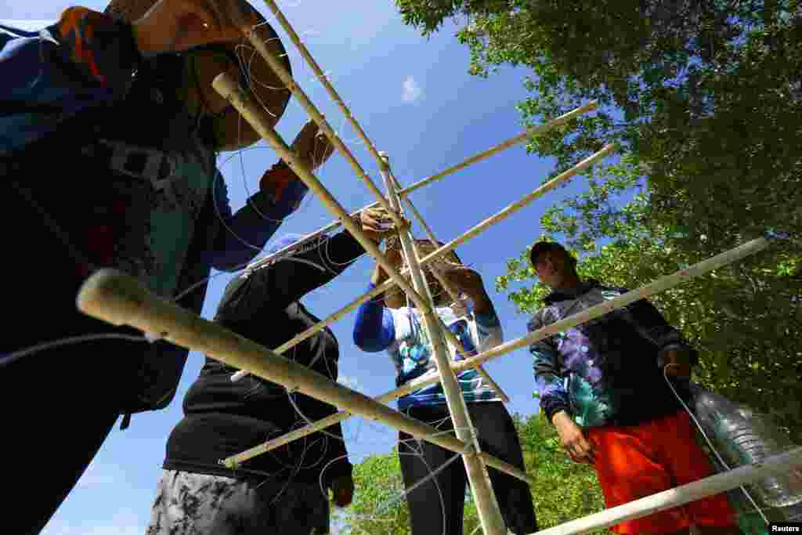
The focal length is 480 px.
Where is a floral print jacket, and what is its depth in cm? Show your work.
Position in the image: (605, 359)
Edge pixels: (528, 327), (680, 406)
Size in pixels = sqrt((680 - 528)^2 + (406 - 327)^2) = 171 px
True size ≈ 54.7 cm
Depth = focal length * true size / size in pixels = 480 * 54.7 / 171 = 153.5 cm
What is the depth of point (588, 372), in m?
1.540
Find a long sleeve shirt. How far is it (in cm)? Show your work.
Position in the image: (263, 399)
Edge pixels: (234, 475), (316, 242)
Size in pixels = sqrt((316 - 234)^2 + (475 - 242)^2) = 247 px
True size ≈ 63.6 cm
Depth = focal length * true size / size in pixels = 480 * 63.6 / 247 = 123.6 cm
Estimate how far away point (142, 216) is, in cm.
83.6
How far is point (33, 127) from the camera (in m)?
0.719
